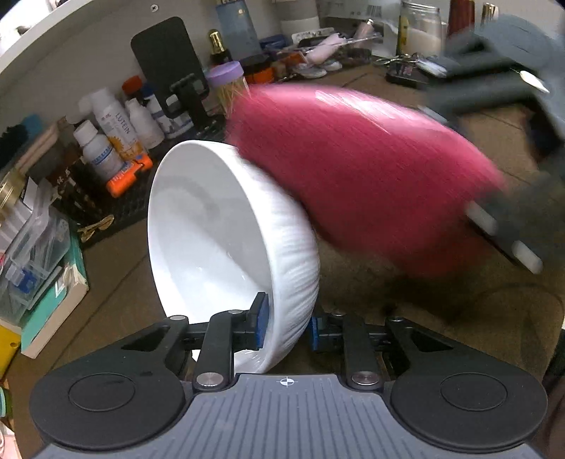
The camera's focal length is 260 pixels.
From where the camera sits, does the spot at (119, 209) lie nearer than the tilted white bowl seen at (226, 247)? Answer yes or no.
No.
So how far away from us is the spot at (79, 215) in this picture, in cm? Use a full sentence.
The z-distance from the camera to the spot at (79, 215) is 24.4 centimetres.
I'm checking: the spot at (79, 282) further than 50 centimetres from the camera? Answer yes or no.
No.
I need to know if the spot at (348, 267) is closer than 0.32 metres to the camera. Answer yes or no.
Yes.
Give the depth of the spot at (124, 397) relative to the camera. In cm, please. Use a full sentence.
The camera is separated from the spot at (124, 397) by 4.3 centimetres.
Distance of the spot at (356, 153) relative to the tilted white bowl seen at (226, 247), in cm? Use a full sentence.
Taking depth into account, the tilted white bowl seen at (226, 247) and the spot at (356, 153) are 10.2 centimetres apart.
